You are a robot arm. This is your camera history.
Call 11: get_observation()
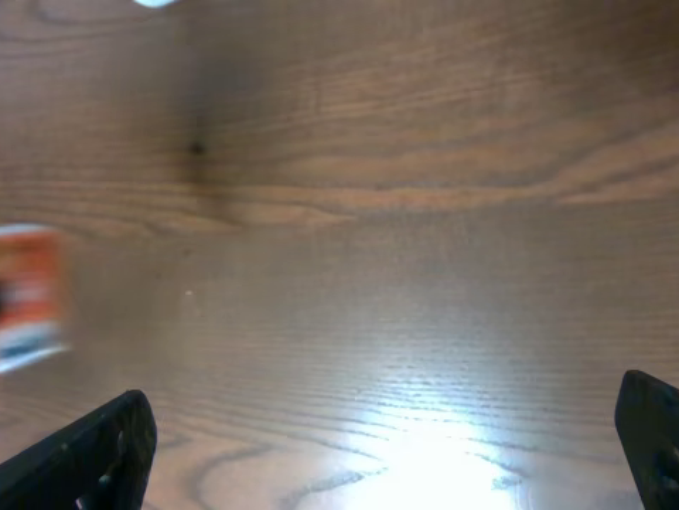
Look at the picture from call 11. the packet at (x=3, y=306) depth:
243 millimeters
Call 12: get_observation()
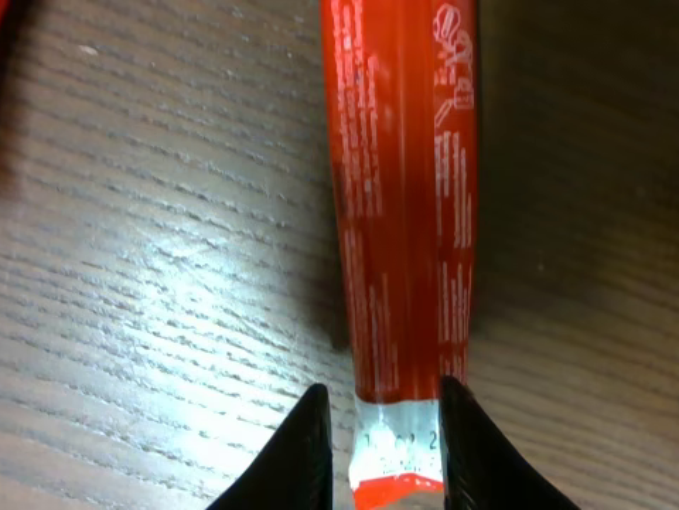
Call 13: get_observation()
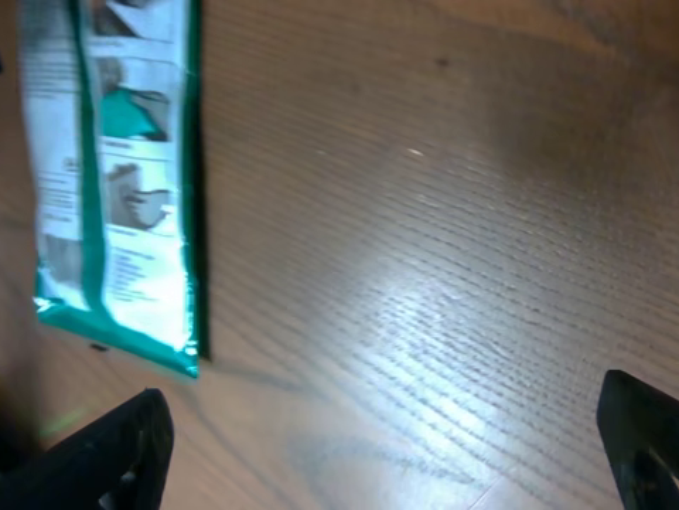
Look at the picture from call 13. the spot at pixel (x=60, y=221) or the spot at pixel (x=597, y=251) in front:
the spot at pixel (x=597, y=251)
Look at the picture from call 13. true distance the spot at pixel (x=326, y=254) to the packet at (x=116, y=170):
123 millimeters
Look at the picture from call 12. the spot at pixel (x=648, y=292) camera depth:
106 millimeters
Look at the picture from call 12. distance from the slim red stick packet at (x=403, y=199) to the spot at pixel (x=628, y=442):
94 millimeters
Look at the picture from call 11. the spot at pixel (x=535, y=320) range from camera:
291 millimeters
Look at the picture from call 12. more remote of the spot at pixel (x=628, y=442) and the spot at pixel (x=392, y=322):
the spot at pixel (x=628, y=442)
